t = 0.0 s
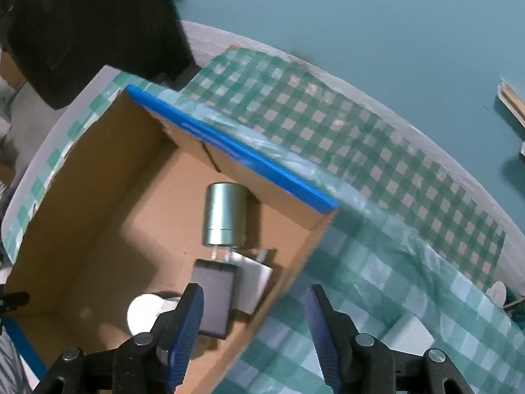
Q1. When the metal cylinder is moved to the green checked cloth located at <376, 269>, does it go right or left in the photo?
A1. Right.

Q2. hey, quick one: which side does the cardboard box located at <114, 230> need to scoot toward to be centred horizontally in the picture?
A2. Right.

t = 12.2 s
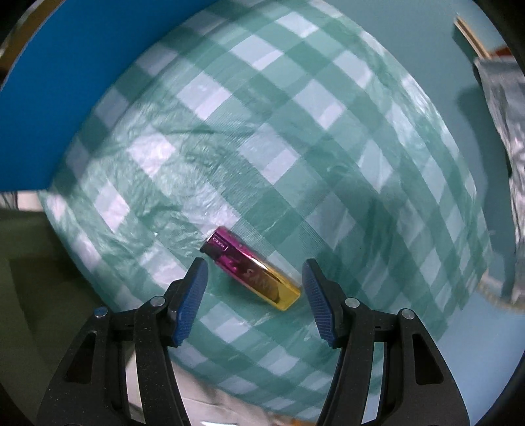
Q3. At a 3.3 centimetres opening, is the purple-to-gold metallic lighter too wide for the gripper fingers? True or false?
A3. False.

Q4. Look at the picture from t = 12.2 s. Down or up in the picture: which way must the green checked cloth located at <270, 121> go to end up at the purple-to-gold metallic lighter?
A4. Down.

